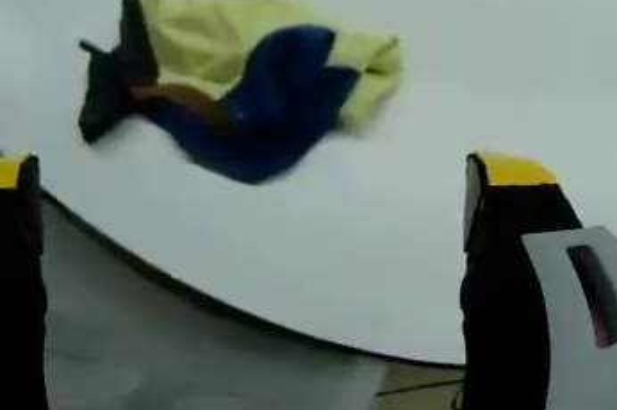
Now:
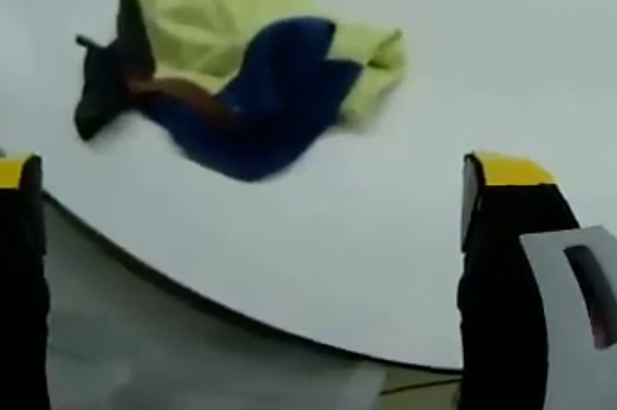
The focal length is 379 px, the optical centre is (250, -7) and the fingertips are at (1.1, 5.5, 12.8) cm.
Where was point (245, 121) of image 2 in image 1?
[247, 126]
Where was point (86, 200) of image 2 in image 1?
[90, 203]
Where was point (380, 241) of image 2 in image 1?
[380, 242]
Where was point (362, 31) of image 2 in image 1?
[361, 39]
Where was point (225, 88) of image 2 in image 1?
[227, 94]
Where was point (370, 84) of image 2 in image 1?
[367, 90]
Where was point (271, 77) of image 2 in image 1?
[273, 84]
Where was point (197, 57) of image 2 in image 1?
[199, 65]
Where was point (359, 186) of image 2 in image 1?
[358, 188]
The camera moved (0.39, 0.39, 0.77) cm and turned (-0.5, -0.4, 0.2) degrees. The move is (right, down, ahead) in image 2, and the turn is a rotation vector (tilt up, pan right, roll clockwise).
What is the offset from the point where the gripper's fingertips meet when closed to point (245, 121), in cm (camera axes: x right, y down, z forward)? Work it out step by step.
Match in image 1: (247, 126)
Lens distortion: small
Without the rotation = (247, 126) rotated by (0.5, 0.4, -0.2) degrees = (250, 122)
Disparity in x = 250 - 245 = 5 px, too small to triangulate
Estimated depth ~ 26.2 cm
Right of the camera ~ -0.4 cm
Down from the camera ~ 9.2 cm
From the fingertips = (right, down, depth) - fingertips = (-0.4, 9.2, 26.2) - (1.1, 5.5, 12.8) = (-1.5, 3.7, 13.4) cm
Between the fingers? no
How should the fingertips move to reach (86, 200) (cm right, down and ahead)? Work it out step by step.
Match in image 1: (90, 203)
Lens distortion: too large to triangulate
Estimated depth ~ 28.3 cm
Right of the camera ~ -14.9 cm
Down from the camera ~ 18.8 cm
From the fingertips = (right, down, depth) - fingertips = (-14.9, 18.8, 28.3) - (1.1, 5.5, 12.8) = (-16.0, 13.3, 15.5) cm
Between the fingers? no
